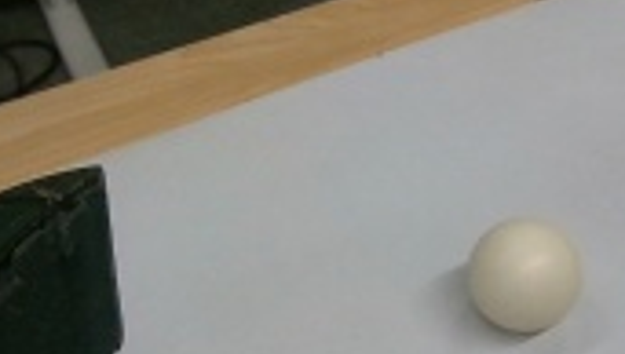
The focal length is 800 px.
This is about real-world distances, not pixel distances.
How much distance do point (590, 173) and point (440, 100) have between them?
8.5 cm

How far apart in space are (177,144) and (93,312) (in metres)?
0.29

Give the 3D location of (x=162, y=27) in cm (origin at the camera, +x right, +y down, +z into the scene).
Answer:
(-30.1, -30.6, 167.3)

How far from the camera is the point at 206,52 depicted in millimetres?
474

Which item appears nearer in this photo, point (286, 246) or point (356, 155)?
point (286, 246)

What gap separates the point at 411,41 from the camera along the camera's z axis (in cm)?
46.8

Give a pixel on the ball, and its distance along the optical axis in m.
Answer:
(524, 275), 0.259 m

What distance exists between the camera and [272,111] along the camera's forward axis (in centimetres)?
39.2

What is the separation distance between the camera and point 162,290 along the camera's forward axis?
0.31 m

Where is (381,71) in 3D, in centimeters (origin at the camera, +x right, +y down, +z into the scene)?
(3.7, -5.5, 41.0)

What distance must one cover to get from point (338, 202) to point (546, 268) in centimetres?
10.6

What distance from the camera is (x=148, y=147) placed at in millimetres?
379

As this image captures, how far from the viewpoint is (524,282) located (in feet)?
0.85

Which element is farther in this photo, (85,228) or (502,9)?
(502,9)

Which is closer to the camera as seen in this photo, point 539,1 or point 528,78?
point 528,78

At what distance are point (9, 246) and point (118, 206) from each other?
277 mm

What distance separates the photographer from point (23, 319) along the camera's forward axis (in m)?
0.08

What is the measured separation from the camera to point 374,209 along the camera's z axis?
1.096ft
